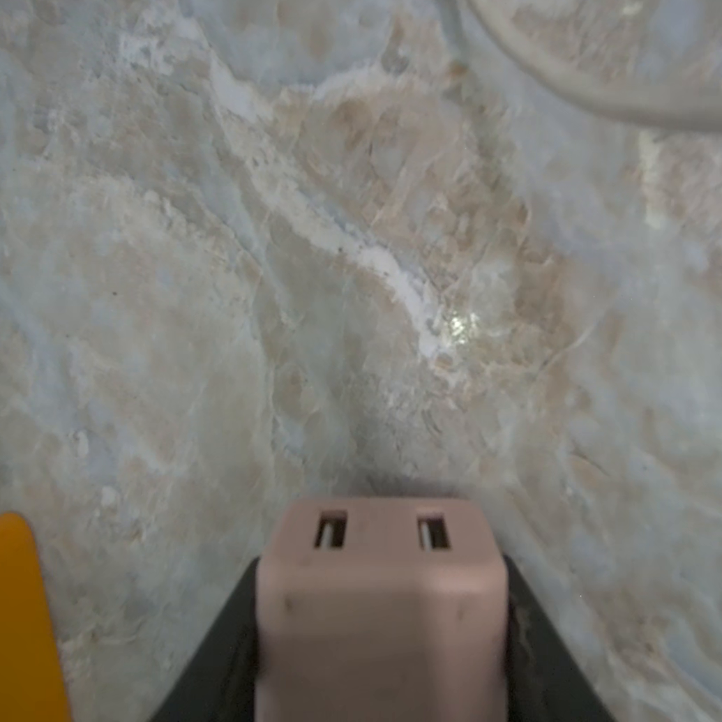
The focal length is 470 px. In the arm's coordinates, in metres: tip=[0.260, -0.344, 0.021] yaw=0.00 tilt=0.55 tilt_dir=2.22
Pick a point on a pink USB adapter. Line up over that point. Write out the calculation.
Pink USB adapter: at (378, 581)
Spot straight below the gripper: (383, 576)
Error right in the image ≈ 0.007 m
Error up in the image ≈ 0.013 m
Image right, in the arm's axes = (cos(yaw), sin(yaw)) = (cos(0.00), sin(0.00)) = (1.000, 0.000)
Image up, in the arm's axes = (-sin(yaw), cos(yaw)) = (0.000, 1.000)
Move = error right · image right + error up · image up = 0.007 · (1.000, 0.000) + 0.013 · (0.000, 1.000) = (0.007, 0.013) m
New position = tip + move = (0.260, -0.344) + (0.007, 0.013) = (0.267, -0.331) m
Distance to move = √(0.007² + 0.013²) = 0.015 m
Already lined up (within 0.02 m)? 0.015 < 0.02, so yes
